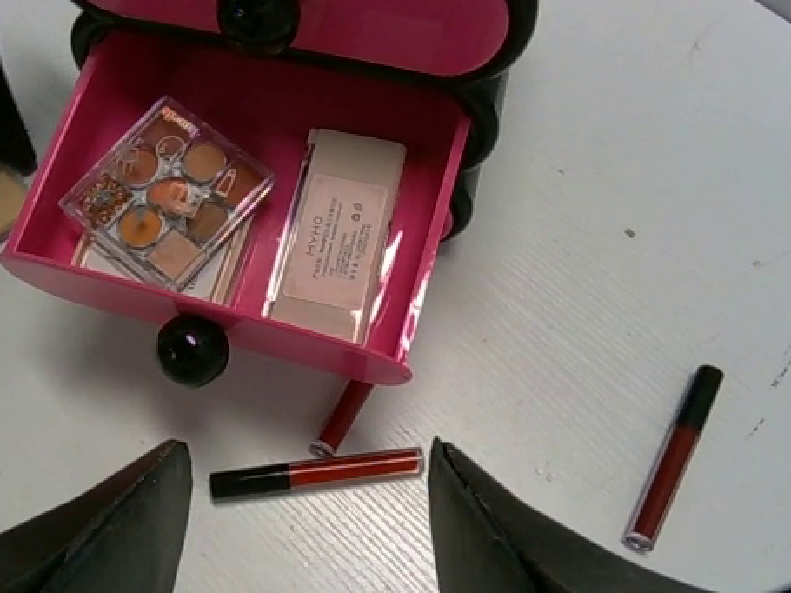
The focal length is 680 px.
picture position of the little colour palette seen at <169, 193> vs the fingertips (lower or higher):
higher
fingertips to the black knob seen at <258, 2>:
18cm
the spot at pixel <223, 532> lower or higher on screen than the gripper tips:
lower
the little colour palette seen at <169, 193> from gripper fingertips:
19cm
